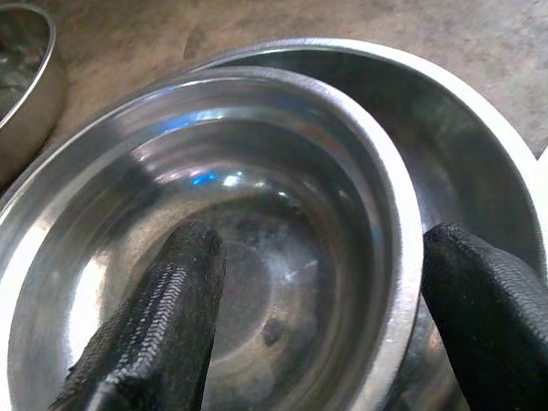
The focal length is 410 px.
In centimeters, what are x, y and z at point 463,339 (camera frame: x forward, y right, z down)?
(7.8, 3.7, 2.6)

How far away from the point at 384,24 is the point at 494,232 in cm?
13.9

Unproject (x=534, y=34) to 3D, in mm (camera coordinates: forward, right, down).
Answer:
(171, 114, -75)

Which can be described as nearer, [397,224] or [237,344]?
[397,224]

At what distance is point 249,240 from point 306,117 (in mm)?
51

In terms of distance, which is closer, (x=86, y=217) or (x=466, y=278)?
(x=466, y=278)

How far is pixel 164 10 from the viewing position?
0.282 metres

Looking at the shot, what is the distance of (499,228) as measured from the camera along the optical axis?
108 millimetres

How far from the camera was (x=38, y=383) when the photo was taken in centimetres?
12.6

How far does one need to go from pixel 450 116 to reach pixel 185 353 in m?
0.108

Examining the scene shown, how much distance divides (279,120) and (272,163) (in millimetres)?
18

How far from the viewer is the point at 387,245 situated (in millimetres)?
95

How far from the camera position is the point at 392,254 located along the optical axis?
0.088m

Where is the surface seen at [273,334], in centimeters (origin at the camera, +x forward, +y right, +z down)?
(13.1, 0.0, 4.2)

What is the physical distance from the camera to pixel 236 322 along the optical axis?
0.452 ft

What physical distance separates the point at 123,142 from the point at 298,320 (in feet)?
0.317

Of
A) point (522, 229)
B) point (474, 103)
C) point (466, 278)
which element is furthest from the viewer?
point (474, 103)

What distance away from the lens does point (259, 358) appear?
0.129 meters

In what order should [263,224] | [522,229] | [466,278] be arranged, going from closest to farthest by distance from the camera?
[466,278]
[522,229]
[263,224]

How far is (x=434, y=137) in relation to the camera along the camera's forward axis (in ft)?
0.439

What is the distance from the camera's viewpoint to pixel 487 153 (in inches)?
4.59

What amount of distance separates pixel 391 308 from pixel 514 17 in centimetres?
17.0

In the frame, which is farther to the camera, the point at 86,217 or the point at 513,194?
the point at 86,217
